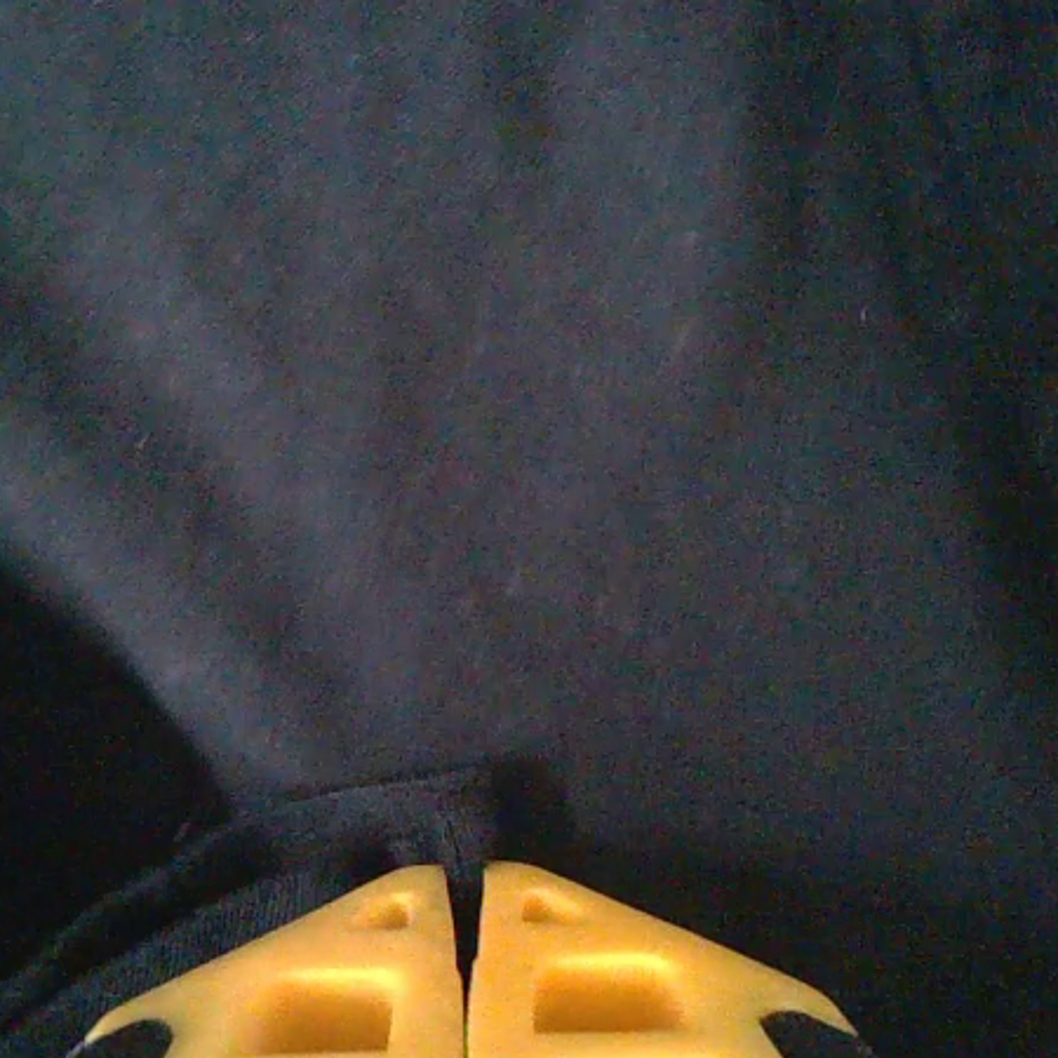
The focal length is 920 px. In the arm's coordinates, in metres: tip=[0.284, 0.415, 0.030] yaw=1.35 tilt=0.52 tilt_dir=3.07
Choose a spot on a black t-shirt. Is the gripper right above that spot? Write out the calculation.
Black t-shirt: pixel (351, 835)
Where the gripper would land: (467, 894)
Gap right in the image: about -0.012 m
Gap up in the image: about 0.008 m
Image right, in the arm's axes = (cos(yaw), sin(yaw)) = (cos(1.35), sin(1.35)) = (0.219, 0.976)
Image up, in the arm's axes = (-sin(yaw), cos(yaw)) = (-0.976, 0.219)
Move = gap right * image right + gap up * image up = -0.012 * (0.219, 0.976) + 0.008 * (-0.976, 0.219) = (-0.010, -0.010) m
New position = tip + move = (0.284, 0.415) + (-0.010, -0.010) = (0.274, 0.405) m
Length of the move = sqrt((-0.010)^2 + (-0.010)^2) = 0.014 m
Lined up (within 0.02 m)? 0.014 < 0.02, so yes
